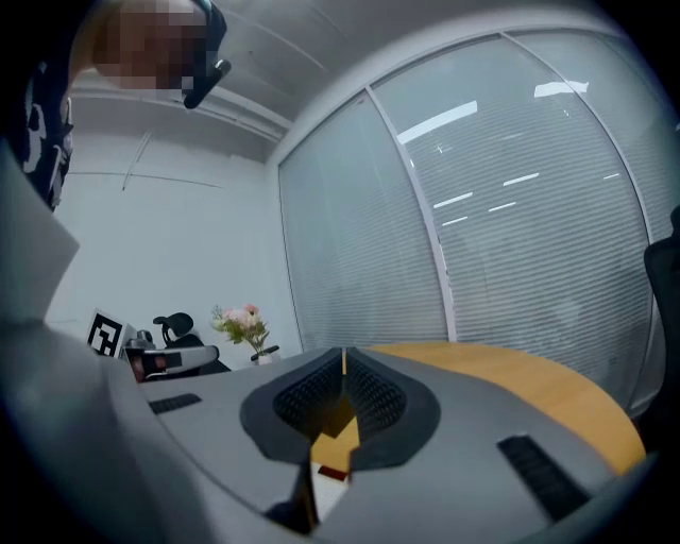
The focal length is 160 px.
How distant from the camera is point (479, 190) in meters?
0.49

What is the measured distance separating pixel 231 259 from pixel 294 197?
0.75m

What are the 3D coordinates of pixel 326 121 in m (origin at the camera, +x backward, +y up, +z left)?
(-1.011, 1.192, 0.125)

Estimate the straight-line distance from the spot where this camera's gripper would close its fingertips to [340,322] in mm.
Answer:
922

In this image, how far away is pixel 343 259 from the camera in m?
0.95

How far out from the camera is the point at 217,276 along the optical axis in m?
1.08

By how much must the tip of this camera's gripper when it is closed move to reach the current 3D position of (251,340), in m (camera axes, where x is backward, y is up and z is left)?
(-0.362, -0.181, 0.296)

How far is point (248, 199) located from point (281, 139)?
77.3 centimetres

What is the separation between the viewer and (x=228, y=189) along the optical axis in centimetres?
126.3

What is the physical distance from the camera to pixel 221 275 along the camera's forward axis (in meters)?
1.10

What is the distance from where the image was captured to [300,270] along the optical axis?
122.4cm

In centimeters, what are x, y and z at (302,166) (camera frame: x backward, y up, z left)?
(-119.6, 87.9, 33.7)

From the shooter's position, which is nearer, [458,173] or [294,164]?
[458,173]

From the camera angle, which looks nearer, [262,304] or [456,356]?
[456,356]

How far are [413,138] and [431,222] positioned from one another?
1.514ft

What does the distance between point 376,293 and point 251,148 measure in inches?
85.08

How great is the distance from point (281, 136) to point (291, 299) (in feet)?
5.63

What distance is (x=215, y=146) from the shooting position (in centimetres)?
117.5

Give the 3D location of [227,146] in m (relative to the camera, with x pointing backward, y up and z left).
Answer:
(-1.286, 1.378, 1.265)

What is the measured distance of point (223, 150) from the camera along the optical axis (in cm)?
124.9

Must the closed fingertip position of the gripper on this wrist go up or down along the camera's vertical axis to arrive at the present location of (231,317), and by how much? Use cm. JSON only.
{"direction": "down", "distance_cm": 9.3}

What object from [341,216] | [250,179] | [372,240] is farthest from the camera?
[250,179]

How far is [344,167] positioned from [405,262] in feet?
2.33

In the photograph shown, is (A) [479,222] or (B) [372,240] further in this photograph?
(B) [372,240]

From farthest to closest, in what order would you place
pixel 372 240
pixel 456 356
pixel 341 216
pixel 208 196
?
pixel 208 196 → pixel 341 216 → pixel 372 240 → pixel 456 356

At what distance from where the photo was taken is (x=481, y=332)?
0.51m

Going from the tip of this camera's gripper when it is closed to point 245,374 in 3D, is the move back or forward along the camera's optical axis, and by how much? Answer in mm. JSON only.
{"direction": "back", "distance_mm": 42}
